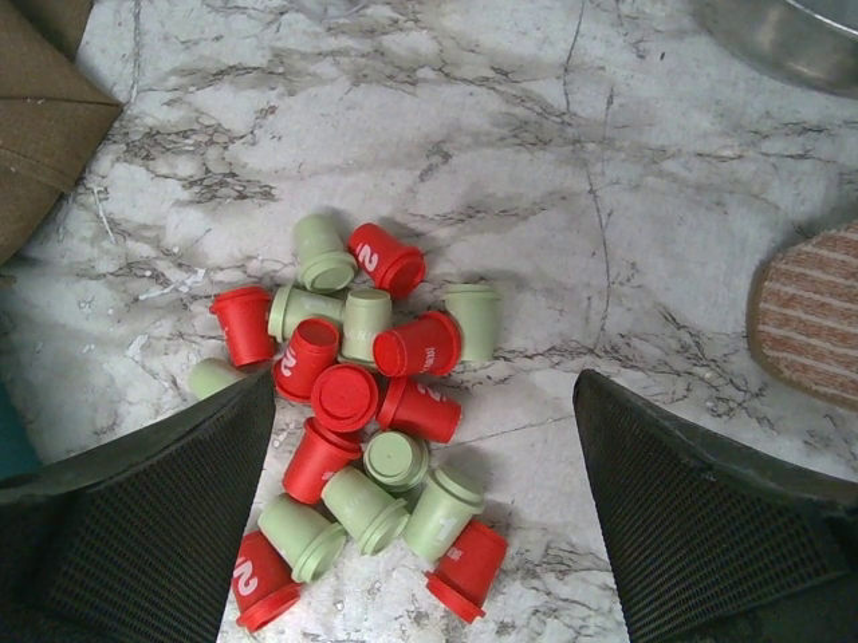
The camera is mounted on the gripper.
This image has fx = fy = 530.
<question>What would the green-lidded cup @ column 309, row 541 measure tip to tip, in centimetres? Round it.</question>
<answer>At its longest, the green-lidded cup @ column 309, row 541 measures roughly 5cm.</answer>
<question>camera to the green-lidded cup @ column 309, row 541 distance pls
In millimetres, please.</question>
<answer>The range from the camera to the green-lidded cup @ column 309, row 541 is 275mm.</answer>
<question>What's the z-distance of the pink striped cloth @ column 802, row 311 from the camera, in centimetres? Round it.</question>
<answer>The distance from the camera to the pink striped cloth @ column 802, row 311 is 30cm.</answer>
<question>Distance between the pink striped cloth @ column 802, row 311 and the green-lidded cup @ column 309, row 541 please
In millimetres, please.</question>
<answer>The distance separating the pink striped cloth @ column 802, row 311 and the green-lidded cup @ column 309, row 541 is roughly 301mm.</answer>
